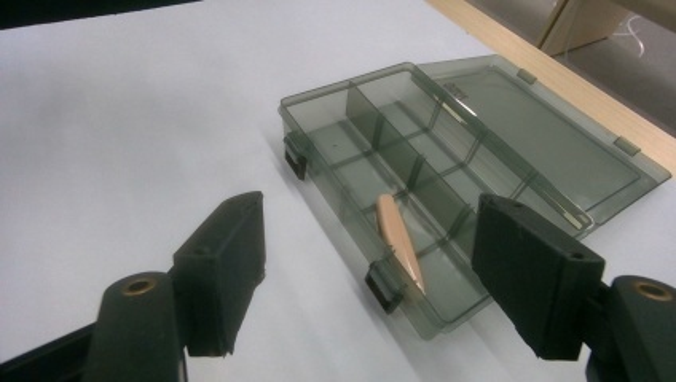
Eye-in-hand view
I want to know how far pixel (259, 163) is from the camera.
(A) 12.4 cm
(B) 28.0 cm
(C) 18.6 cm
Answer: B
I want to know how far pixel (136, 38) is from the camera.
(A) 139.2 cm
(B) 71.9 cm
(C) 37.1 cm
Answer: C
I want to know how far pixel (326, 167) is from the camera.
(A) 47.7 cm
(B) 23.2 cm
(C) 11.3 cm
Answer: B
